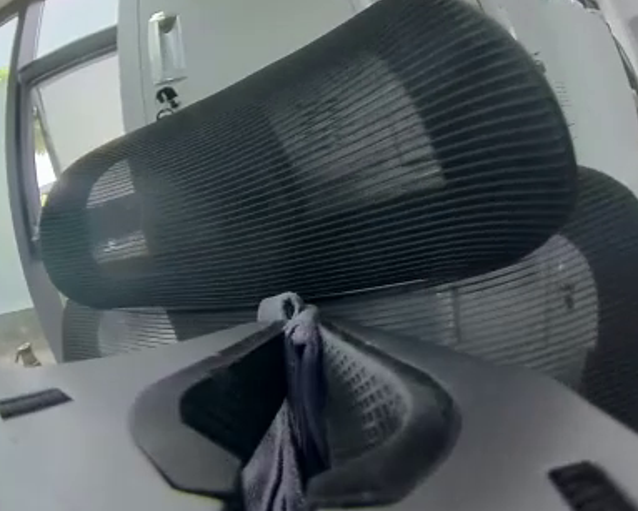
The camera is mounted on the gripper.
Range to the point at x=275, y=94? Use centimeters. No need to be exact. 13
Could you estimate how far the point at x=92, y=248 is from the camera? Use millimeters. 171
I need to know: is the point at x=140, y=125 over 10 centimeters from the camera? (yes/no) Yes
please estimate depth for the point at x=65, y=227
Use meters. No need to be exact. 0.16
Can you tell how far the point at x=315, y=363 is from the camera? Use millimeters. 109
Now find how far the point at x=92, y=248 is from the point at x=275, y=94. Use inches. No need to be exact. 8
